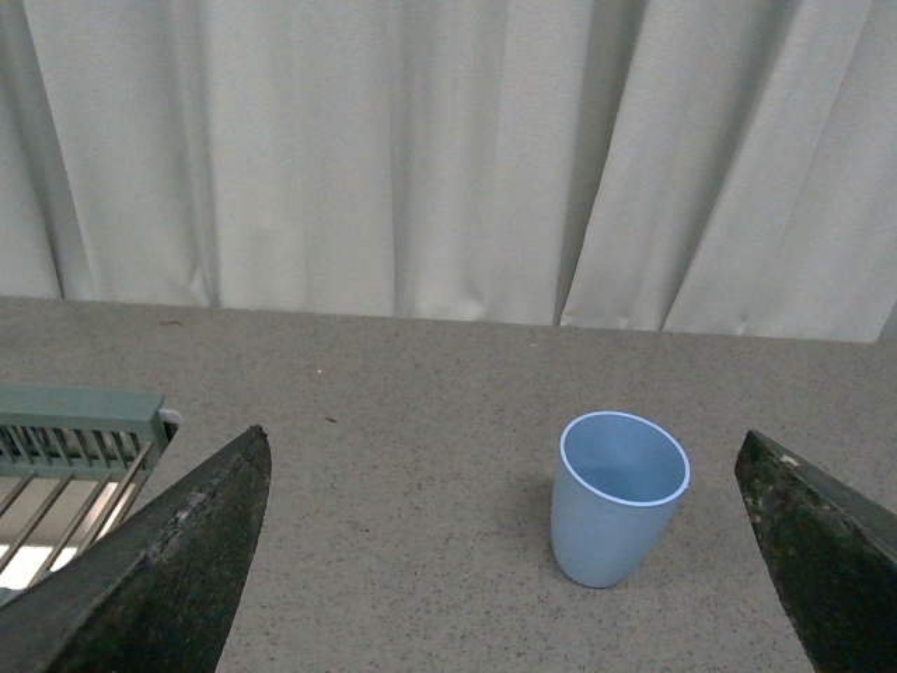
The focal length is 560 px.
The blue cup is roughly 2.8 in across.
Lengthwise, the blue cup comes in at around 4.5 in.
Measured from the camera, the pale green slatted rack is 19.9 in away.
